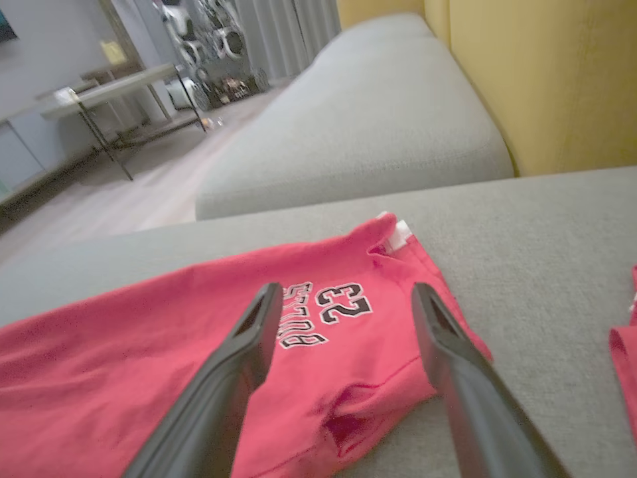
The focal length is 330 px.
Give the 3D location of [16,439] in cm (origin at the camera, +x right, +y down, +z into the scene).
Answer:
(-15.3, 10.1, 16.1)

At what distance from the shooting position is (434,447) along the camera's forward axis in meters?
0.137

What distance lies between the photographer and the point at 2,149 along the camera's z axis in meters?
1.904

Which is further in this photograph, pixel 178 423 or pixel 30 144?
pixel 30 144

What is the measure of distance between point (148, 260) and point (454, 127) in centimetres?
47.5

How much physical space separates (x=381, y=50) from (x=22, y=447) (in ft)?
4.227

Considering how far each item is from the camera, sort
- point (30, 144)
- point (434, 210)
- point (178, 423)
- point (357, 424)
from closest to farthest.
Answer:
1. point (178, 423)
2. point (357, 424)
3. point (434, 210)
4. point (30, 144)

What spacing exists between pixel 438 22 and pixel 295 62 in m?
2.337

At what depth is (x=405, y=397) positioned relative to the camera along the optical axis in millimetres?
136

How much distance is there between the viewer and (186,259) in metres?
0.340

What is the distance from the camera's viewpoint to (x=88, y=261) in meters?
0.413

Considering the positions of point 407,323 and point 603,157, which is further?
point 603,157

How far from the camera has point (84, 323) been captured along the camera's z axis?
0.216 metres

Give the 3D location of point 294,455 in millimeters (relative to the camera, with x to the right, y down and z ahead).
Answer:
(-10, 90, 130)

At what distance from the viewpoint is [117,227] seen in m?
1.497

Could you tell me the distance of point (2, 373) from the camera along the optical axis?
19.4cm

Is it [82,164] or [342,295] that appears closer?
[342,295]

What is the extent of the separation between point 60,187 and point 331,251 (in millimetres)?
2716

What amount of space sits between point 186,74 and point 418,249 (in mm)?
3598

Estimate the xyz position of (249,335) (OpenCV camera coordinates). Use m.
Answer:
(-0.018, 0.026, 0.087)

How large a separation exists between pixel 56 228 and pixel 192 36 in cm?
240.7

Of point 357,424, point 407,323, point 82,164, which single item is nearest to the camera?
point 357,424

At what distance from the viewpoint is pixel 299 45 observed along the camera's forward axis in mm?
3358
